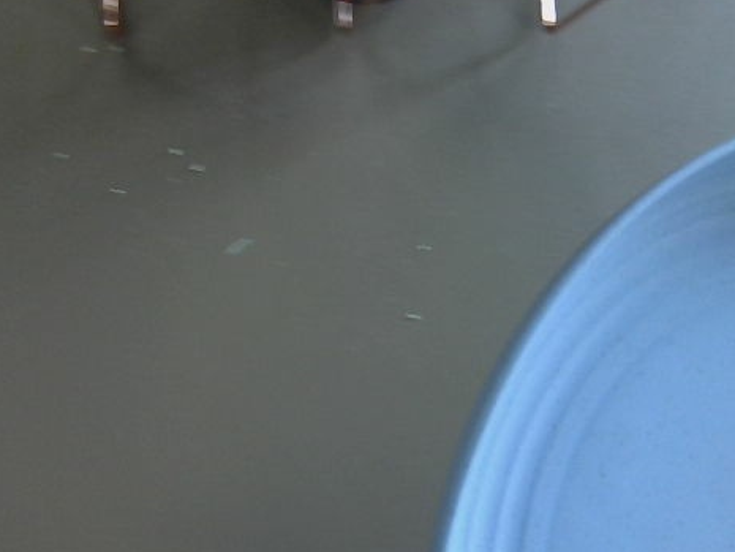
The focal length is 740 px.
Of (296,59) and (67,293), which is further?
(296,59)

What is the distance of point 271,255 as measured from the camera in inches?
11.37

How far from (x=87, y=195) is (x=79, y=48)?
55mm

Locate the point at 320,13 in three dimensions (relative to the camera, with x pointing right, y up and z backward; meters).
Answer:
(-0.019, 0.106, -0.295)

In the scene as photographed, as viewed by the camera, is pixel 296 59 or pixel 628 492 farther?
pixel 296 59

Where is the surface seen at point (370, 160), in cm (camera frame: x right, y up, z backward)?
(0.1, 4.7, -29.9)

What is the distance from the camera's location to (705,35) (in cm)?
33.6

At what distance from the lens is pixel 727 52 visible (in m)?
0.339

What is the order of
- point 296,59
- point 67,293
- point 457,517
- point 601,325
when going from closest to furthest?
point 457,517 < point 601,325 < point 67,293 < point 296,59

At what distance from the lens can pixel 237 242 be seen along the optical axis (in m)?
0.286

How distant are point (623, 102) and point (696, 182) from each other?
0.545ft

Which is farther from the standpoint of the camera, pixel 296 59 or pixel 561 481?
pixel 296 59

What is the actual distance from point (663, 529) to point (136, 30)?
9.66 inches

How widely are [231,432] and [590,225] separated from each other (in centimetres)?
17.5

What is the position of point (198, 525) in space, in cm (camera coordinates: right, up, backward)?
(-6.4, -9.5, -28.1)

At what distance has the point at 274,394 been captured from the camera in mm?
288

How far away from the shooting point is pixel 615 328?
0.183 meters

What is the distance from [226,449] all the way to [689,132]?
0.806 feet

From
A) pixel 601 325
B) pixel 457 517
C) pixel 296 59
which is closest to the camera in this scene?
pixel 457 517

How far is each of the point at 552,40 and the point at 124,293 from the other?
20.8 cm

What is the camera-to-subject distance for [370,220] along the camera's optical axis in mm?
299

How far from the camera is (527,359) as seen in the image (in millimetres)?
155

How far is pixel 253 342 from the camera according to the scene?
0.940 ft
